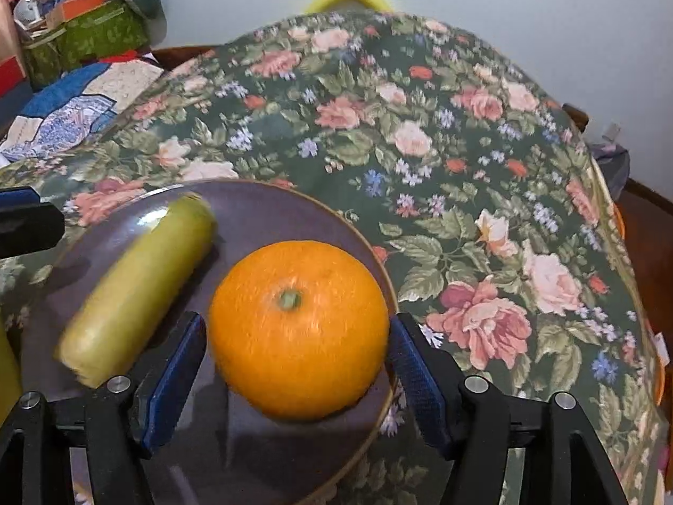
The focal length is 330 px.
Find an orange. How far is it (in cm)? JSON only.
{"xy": [297, 318], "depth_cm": 9.6}
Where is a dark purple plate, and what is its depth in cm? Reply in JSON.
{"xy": [231, 467], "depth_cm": 10.5}
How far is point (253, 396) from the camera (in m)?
0.098
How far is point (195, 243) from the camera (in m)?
0.157
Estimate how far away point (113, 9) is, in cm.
103.7
